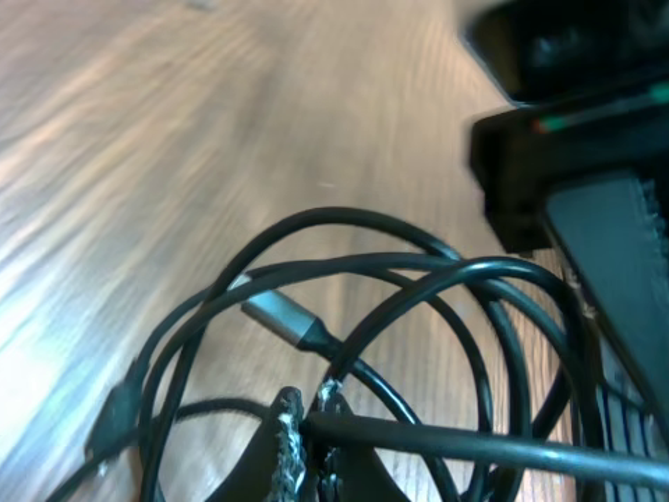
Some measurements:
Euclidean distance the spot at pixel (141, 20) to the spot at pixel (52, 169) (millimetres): 118
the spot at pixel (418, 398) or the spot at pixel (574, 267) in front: spot at pixel (574, 267)
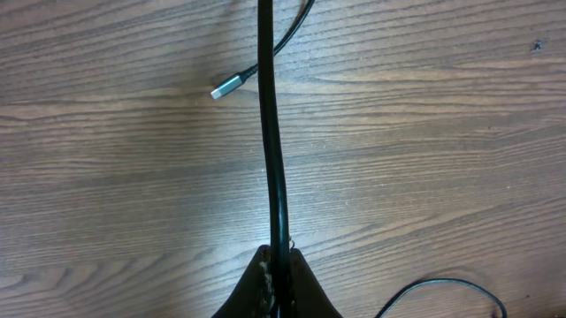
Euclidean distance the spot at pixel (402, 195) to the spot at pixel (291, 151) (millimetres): 136
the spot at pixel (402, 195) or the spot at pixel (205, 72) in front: spot at pixel (205, 72)
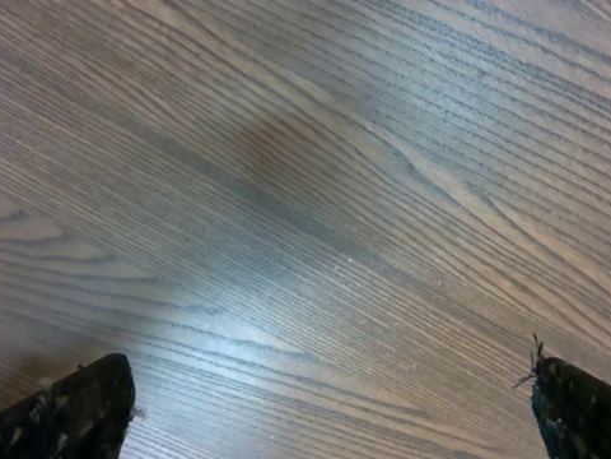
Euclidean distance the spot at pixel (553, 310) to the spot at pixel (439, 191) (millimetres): 124
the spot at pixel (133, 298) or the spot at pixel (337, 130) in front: spot at pixel (337, 130)
